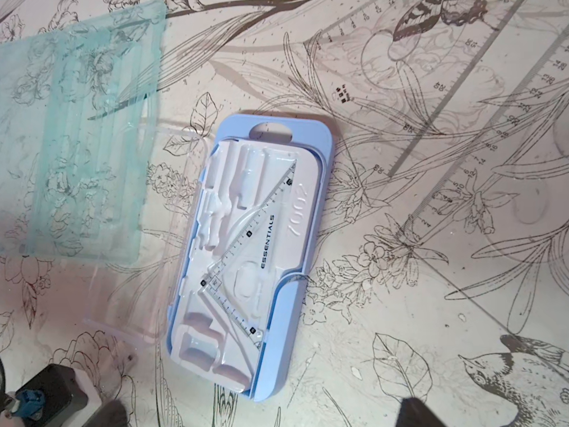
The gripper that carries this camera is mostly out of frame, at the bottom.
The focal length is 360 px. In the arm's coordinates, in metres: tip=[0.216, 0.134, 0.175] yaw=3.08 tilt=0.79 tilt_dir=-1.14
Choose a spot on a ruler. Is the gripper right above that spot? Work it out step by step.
Ruler: pixel (563, 137)
Going straight down, the gripper lands at: (368, 348)
Gap right in the image ≈ 0.122 m
Gap up in the image ≈ 0.121 m
Image right, in the arm's axes = (cos(yaw), sin(yaw)) = (cos(3.08), sin(3.08)) = (-0.998, 0.062)
Image up, in the arm's axes = (-sin(yaw), cos(yaw)) = (-0.062, -0.998)
Move = gap right * image right + gap up * image up = 0.122 * (-0.998, 0.062) + 0.121 * (-0.062, -0.998) = (-0.129, -0.113) m
Goal = tip + move = (0.216, 0.134) + (-0.129, -0.113) = (0.087, 0.021) m
Length of the move = sqrt((-0.129)^2 + (-0.113)^2) = 0.171 m
Lined up (within 0.02 m)? 0.171 >= 0.02, so no
